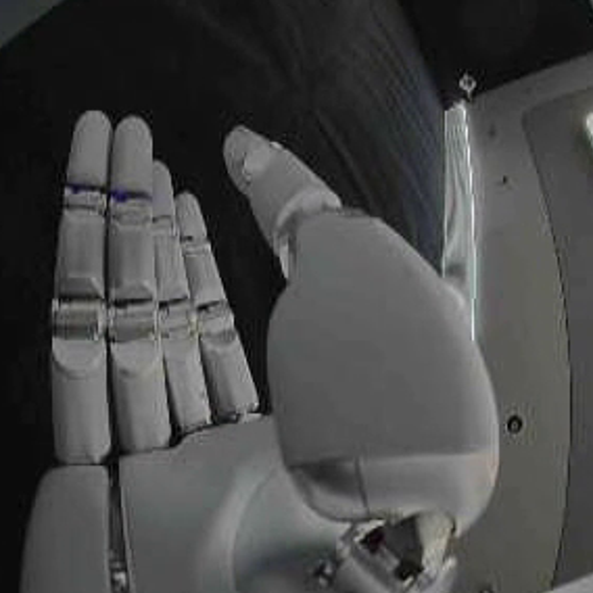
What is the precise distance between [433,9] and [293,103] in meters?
2.300

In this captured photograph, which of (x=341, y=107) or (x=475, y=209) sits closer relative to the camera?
(x=341, y=107)

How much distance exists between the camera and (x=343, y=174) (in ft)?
3.369

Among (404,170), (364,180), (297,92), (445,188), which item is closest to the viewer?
(297,92)

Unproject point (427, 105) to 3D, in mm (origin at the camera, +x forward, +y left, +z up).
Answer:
(2068, -1169, 1276)

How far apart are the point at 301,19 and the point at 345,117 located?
368 millimetres

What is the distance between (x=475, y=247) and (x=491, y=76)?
159.7cm

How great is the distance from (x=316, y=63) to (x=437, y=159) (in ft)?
5.486

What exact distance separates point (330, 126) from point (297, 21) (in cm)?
35.6

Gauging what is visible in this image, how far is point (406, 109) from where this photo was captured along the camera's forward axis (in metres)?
1.624

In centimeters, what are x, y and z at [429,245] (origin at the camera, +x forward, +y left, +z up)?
(178.6, -90.2, 25.7)

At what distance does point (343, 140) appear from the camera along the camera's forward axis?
1038mm

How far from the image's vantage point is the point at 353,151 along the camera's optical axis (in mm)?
1092

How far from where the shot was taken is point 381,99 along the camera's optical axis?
133.6cm

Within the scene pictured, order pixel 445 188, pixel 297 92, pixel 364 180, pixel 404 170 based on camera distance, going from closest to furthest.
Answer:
pixel 297 92 < pixel 364 180 < pixel 404 170 < pixel 445 188

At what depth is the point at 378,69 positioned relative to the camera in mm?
1356

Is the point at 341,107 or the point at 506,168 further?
the point at 506,168

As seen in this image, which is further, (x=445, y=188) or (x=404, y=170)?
(x=445, y=188)

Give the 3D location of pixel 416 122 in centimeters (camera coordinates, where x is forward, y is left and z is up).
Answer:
(177.7, -89.5, 97.5)

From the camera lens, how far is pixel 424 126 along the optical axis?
192.8 cm

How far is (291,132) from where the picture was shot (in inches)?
31.84

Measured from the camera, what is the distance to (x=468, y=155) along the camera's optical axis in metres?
2.197

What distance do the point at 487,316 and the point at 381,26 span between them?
1.623 m
